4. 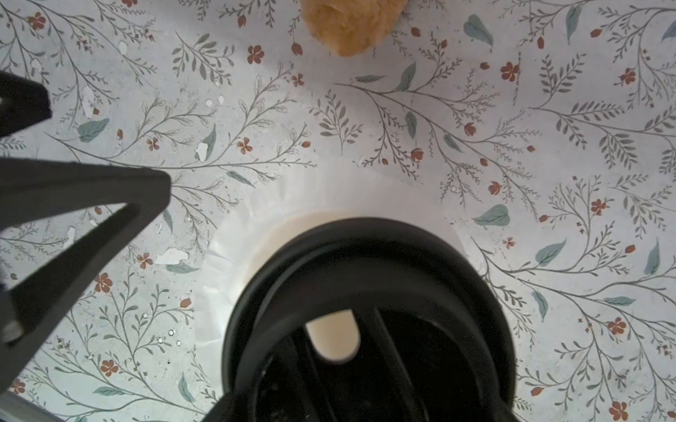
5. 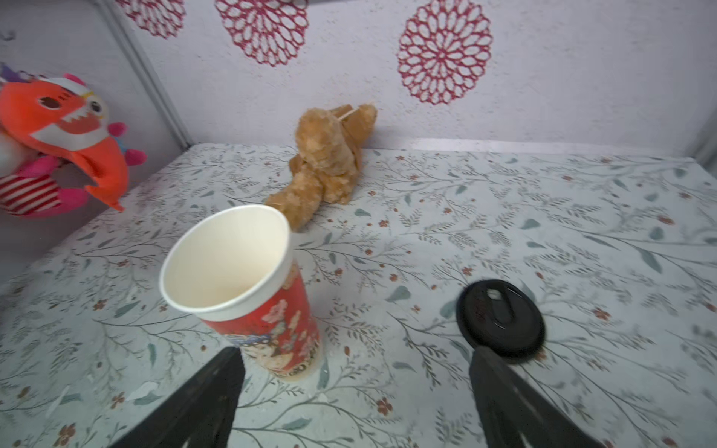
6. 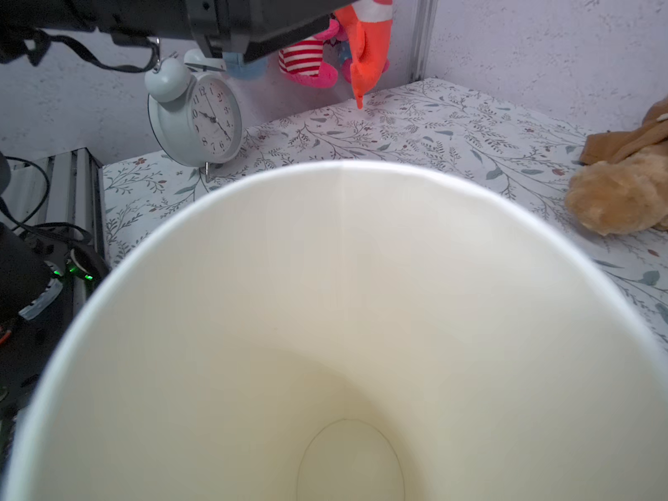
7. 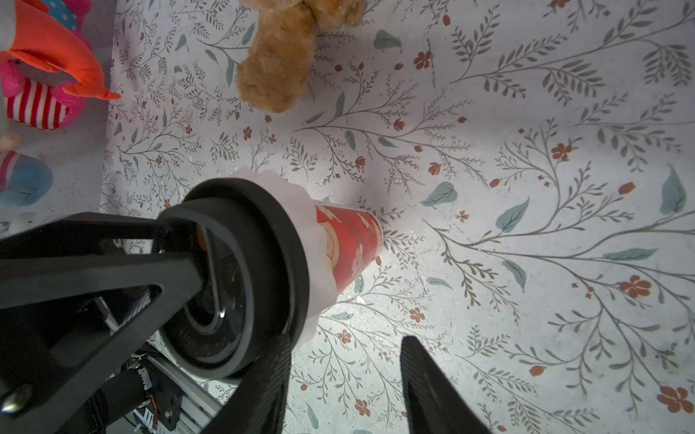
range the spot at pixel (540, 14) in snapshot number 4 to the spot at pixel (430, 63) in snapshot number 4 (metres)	0.110
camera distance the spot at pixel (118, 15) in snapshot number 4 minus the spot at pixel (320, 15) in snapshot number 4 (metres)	0.086
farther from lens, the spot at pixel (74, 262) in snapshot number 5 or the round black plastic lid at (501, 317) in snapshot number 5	spot at pixel (74, 262) in snapshot number 5
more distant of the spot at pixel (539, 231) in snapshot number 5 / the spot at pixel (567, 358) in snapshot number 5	spot at pixel (539, 231) in snapshot number 5
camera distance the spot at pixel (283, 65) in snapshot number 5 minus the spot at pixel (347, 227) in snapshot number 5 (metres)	0.141
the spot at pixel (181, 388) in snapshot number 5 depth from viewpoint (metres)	0.073
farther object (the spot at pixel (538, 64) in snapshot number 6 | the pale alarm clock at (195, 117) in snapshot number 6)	spot at pixel (538, 64) in snapshot number 6
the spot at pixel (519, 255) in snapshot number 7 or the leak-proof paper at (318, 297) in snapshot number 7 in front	leak-proof paper at (318, 297) in snapshot number 7
